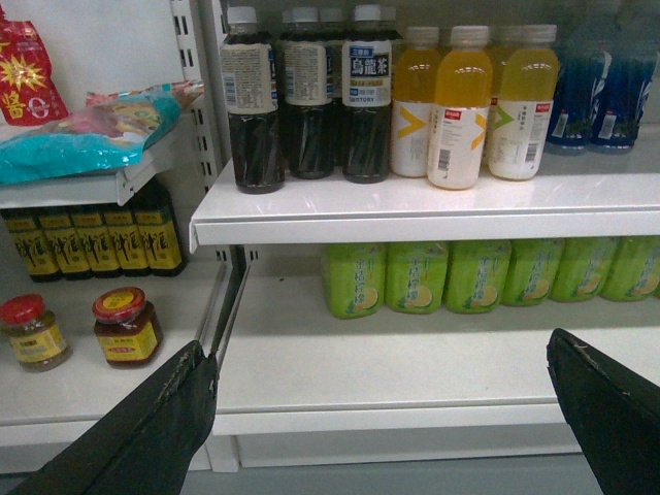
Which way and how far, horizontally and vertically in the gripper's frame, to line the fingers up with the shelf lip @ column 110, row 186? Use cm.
left: 24.8 centimeters, then down: 9.2 centimeters
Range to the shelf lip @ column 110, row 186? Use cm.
approx. 44.2 centimeters
